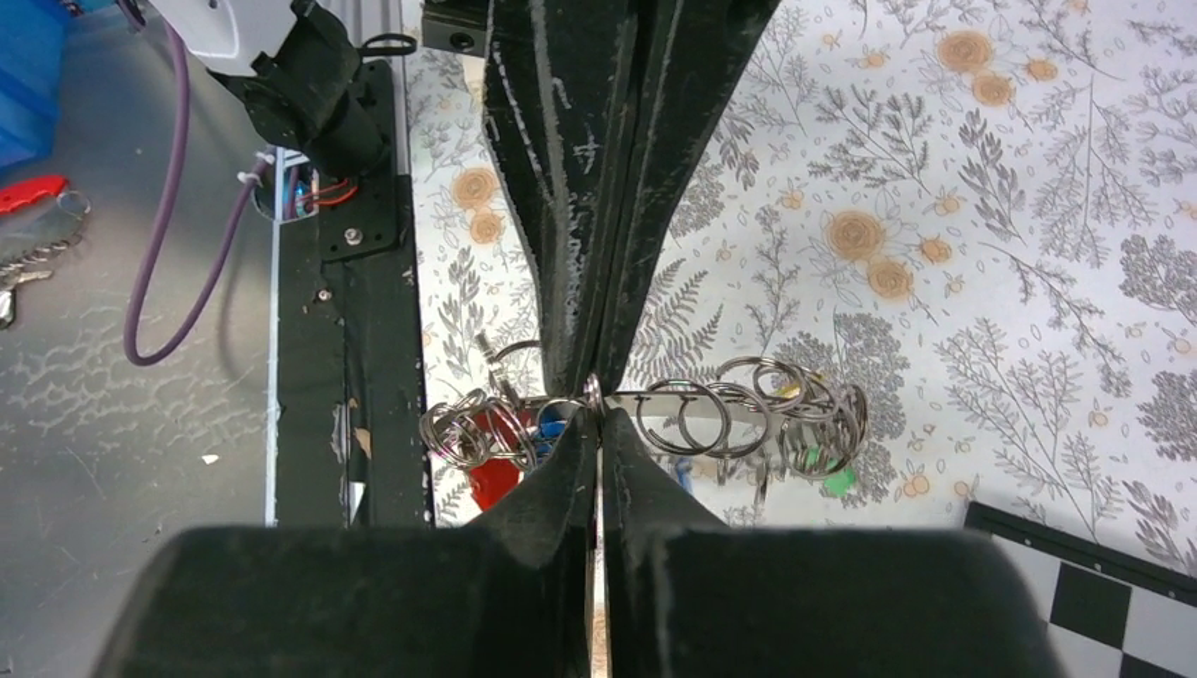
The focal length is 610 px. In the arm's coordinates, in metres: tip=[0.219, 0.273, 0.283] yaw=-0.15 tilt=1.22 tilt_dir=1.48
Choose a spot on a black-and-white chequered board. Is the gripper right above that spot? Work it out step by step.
Black-and-white chequered board: pixel (1115, 603)
Where the gripper would land: (675, 511)
Gap right in the image ≈ 0.240 m
Gap up in the image ≈ -0.055 m
Image right, in the arm's axes = (cos(yaw), sin(yaw)) = (cos(-0.15), sin(-0.15)) = (0.989, -0.149)
Image up, in the arm's axes = (-sin(yaw), cos(yaw)) = (0.149, 0.989)
Move = gap right · image right + gap up · image up = 0.240 · (0.989, -0.149) + (-0.055) · (0.149, 0.989) = (0.229, -0.090) m
Goal = tip + move = (0.219, 0.273) + (0.229, -0.090) = (0.448, 0.183) m
Length of the move = √(0.229² + (-0.090)²) = 0.246 m
Lined up (within 0.02 m)? 0.246 ≥ 0.02, so no
